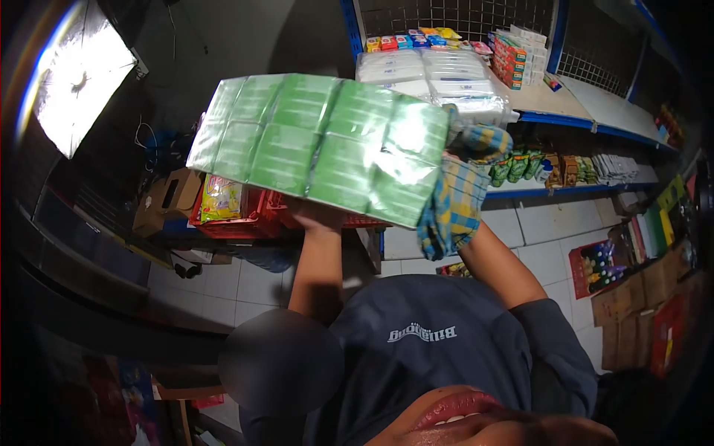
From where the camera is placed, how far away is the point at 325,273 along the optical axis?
349 mm

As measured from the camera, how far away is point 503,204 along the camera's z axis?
1.204 meters

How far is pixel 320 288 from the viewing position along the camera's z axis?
34.9 cm

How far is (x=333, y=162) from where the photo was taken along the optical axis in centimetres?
24.8

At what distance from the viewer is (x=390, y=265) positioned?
133.7 centimetres

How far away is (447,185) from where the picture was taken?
0.881 feet

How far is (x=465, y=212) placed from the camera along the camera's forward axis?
271 millimetres

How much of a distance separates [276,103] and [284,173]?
0.313ft

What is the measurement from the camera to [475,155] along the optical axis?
0.261 metres

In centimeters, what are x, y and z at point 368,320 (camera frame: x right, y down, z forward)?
(0.7, 14.0, 27.5)

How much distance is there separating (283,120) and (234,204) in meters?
0.513

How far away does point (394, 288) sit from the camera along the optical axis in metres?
0.319

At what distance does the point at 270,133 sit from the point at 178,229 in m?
1.136

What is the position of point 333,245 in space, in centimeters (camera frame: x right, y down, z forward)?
(-4.7, 5.1, 35.3)

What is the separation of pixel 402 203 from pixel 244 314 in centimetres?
153.9

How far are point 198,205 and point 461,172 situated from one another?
2.817 feet

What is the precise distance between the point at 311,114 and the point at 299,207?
136mm

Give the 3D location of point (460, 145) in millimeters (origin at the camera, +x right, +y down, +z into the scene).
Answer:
(125, -88, 266)
